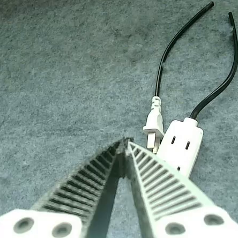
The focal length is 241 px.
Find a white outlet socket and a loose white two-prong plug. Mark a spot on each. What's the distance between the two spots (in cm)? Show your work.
White outlet socket: at (183, 145), depth ~ 19.1 cm
Loose white two-prong plug: at (153, 123), depth ~ 20.4 cm
Offset across the image ~ 2.8 cm
Depth offset = 20.4 - 19.1 = 1.3 cm
Distance = sqrt(offset across the image**2 + depth offset**2) = sqrt(2.8**2 + 1.3**2) = 3.1 cm
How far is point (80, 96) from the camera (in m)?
0.26
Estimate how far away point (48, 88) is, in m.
0.28
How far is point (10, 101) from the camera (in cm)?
28.2
